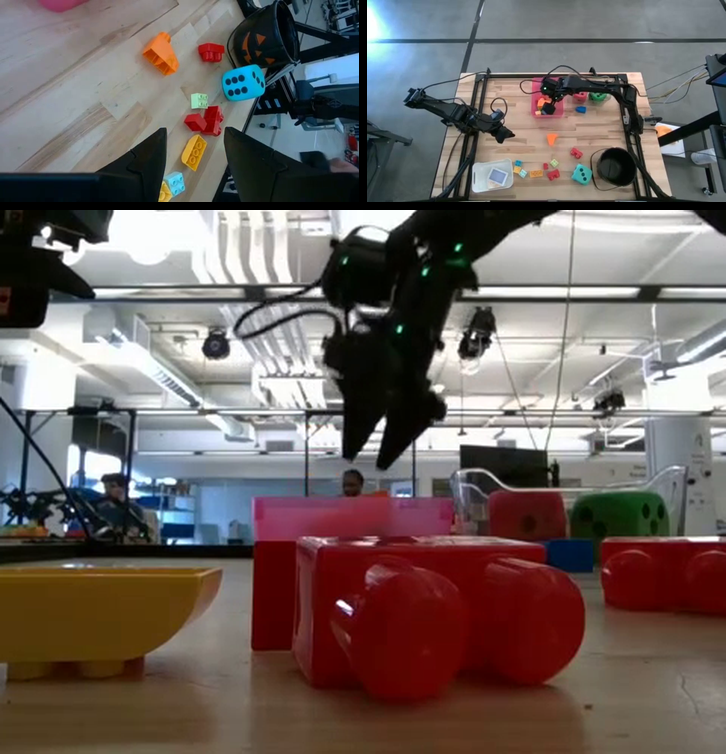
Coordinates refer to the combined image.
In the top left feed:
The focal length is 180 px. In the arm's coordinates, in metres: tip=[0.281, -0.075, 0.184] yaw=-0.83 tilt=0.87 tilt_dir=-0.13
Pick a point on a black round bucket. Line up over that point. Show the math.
Black round bucket: pixel (263, 33)
Where the gripper would land: (94, 133)
Error right in the image ≈ 0.354 m
Error up in the image ≈ 0.246 m
Image right, in the arm's axes = (cos(yaw), sin(yaw)) = (cos(-0.83), sin(-0.83)) = (0.675, -0.738)
Image up, in the arm's axes = (-sin(yaw), cos(yaw)) = (0.738, 0.675)
Move = error right · image right + error up · image up = 0.354 · (0.675, -0.738) + 0.246 · (0.738, 0.675) = (0.420, -0.095) m
New position = tip + move = (0.281, -0.075) + (0.420, -0.095) = (0.701, -0.170) m
Length of the move = √(0.420² + (-0.095)²) = 0.431 m
Lined up already (within 0.02 m)? 0.431 ≥ 0.02, so no
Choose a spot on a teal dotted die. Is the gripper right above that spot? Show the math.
Teal dotted die: pixel (243, 82)
Where the gripper would land: (94, 133)
Error right in the image ≈ 0.310 m
Error up in the image ≈ 0.119 m
Image right, in the arm's axes = (cos(yaw), sin(yaw)) = (cos(-0.83), sin(-0.83)) = (0.675, -0.738)
Image up, in the arm's axes = (-sin(yaw), cos(yaw)) = (0.738, 0.675)
Move = error right · image right + error up · image up = 0.310 · (0.675, -0.738) + 0.119 · (0.738, 0.675) = (0.297, -0.148) m
New position = tip + move = (0.281, -0.075) + (0.297, -0.148) = (0.578, -0.223) m
Length of the move = √(0.297² + (-0.148)²) = 0.332 m
Lined up (within 0.02 m)? 0.332 ≥ 0.02, so no
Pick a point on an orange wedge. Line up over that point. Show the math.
Orange wedge: pixel (161, 54)
Where the gripper would land: (94, 133)
Error right in the image ≈ 0.091 m
Error up in the image ≈ 0.135 m
Image right, in the arm's axes = (cos(yaw), sin(yaw)) = (cos(-0.83), sin(-0.83)) = (0.675, -0.738)
Image up, in the arm's axes = (-sin(yaw), cos(yaw)) = (0.738, 0.675)
Move = error right · image right + error up · image up = 0.091 · (0.675, -0.738) + 0.135 · (0.738, 0.675) = (0.161, 0.024) m
New position = tip + move = (0.281, -0.075) + (0.161, 0.024) = (0.442, -0.051) m
Length of the move = √(0.161² + 0.024²) = 0.163 m
Lined up already (within 0.02 m)? 0.163 ≥ 0.02, so no
